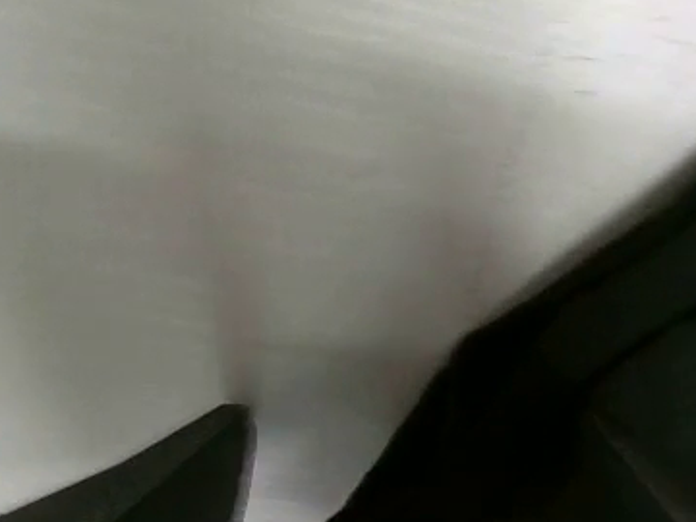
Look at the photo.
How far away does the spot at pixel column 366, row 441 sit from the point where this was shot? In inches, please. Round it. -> 6 inches from the camera.
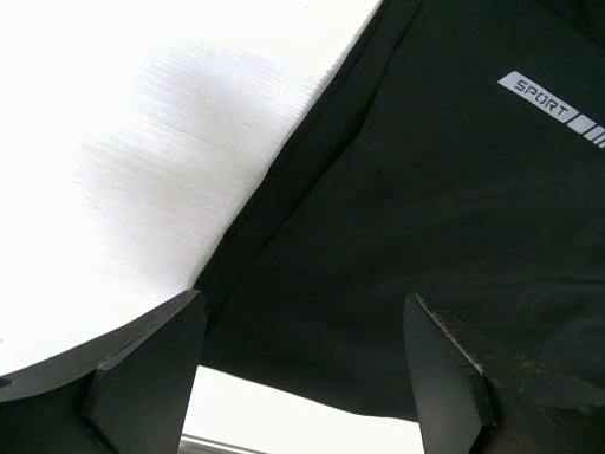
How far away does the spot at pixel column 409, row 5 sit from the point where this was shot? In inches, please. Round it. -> 8 inches from the camera.
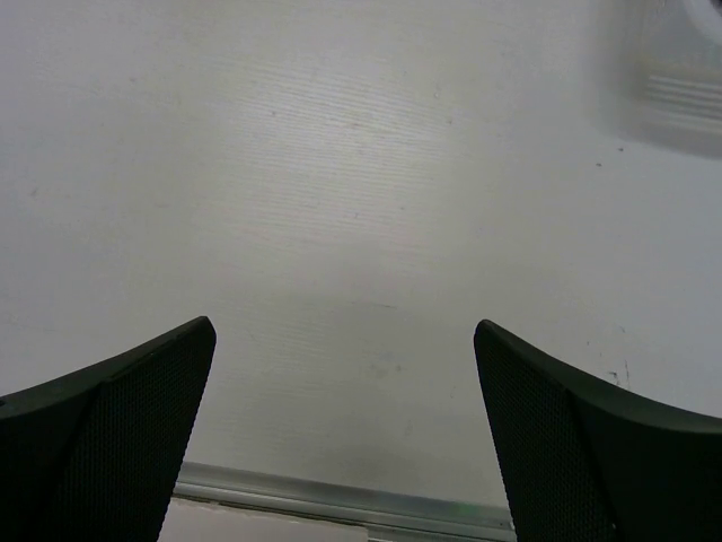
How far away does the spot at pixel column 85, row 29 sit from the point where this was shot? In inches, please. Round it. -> 14 inches from the camera.
